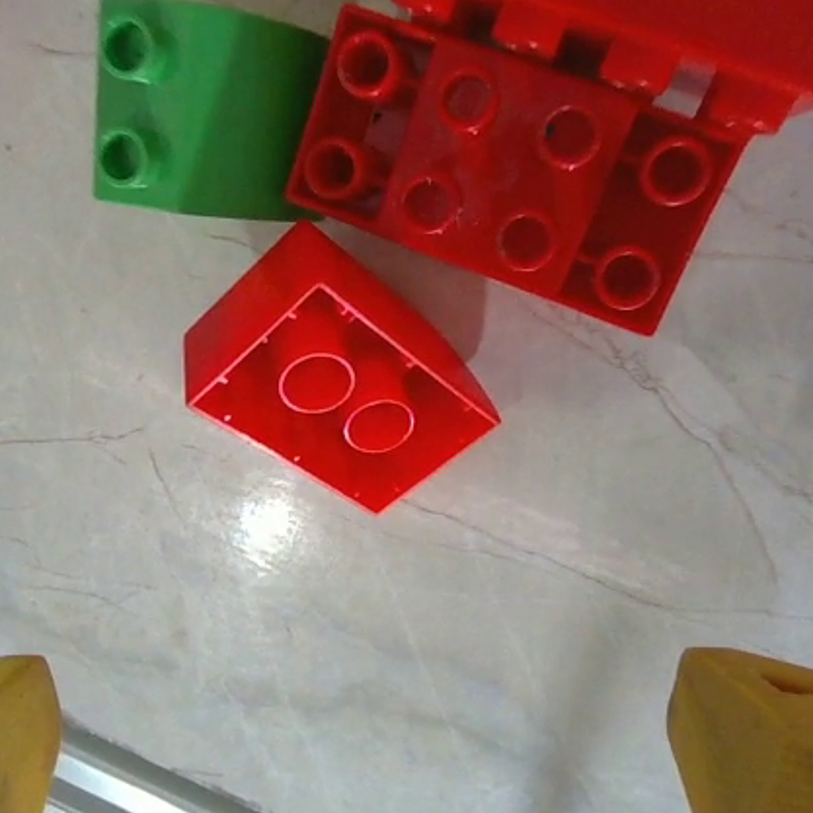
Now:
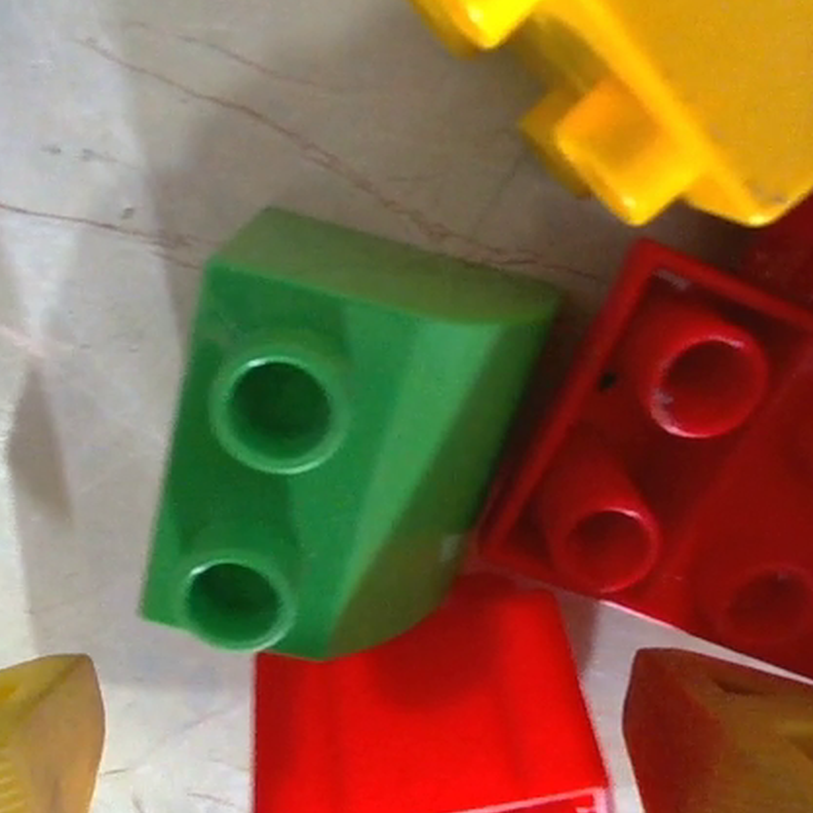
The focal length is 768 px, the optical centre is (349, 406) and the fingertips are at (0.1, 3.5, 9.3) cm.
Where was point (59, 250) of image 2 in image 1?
[88, 73]
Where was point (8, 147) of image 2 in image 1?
[60, 18]
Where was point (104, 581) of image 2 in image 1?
[121, 284]
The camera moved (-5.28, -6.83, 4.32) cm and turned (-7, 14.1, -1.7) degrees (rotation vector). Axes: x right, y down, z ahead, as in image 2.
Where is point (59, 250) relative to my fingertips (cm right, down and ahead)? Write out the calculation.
In image 1: (88, 73)
Lens distortion: small
Corrected for the turn = (88, 73) rotated by (7, -14.1, 1.7) degrees = (-162, -112)
Disparity in y = -112 - 250 = -362 px
Pixels from centre = -112 - 406 = -518 px
Depth = (focal length * move down - pixels from centre * move ahead) / disparity = (768 * (-6.83) - (-518) * 4.32) / (-362) = (-5245.44 - (-2237.76)) / (-362) = -3007.68 / (-362) = 8.3 cm
Right of the camera = (x - centre x) * depth / focal length = (59 - 349) * 8.3 / 768 = -3.1 cm
Down from the camera = (y - centre y) * depth / focal length = (250 - 406) * 8.3 / 768 = -1.7 cm
From the fingertips = (right, down, depth) - fingertips = (-3.1, -1.7, 8.3) - (0.1, 3.5, 9.3) = (-3.2, -5.2, -1.0) cm
Between the fingers? no
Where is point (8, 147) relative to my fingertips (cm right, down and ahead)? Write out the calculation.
In image 1: (60, 18)
Lens distortion: small
Corrected for the turn = (60, 18) rotated by (7, -14.1, 1.7) degrees = (-204, -191)
Disparity in y = -191 - 147 = -338 px
Pixels from centre = -191 - 406 = -597 px
Depth = (focal length * move down - pixels from centre * move ahead) / disparity = (768 * (-6.83) - (-597) * 4.32) / (-338) = (-5245.44 - (-2579.04)) / (-338) = -2666.4 / (-338) = 7.9 cm
Right of the camera = (x - centre x) * depth / focal length = (8 - 349) * 7.9 / 768 = -3.5 cm
Down from the camera = (y - centre y) * depth / focal length = (147 - 406) * 7.9 / 768 = -2.7 cm
From the fingertips = (right, down, depth) - fingertips = (-3.5, -2.7, 7.9) - (0.1, 3.5, 9.3) = (-3.6, -6.2, -1.4) cm
Between the fingers? no
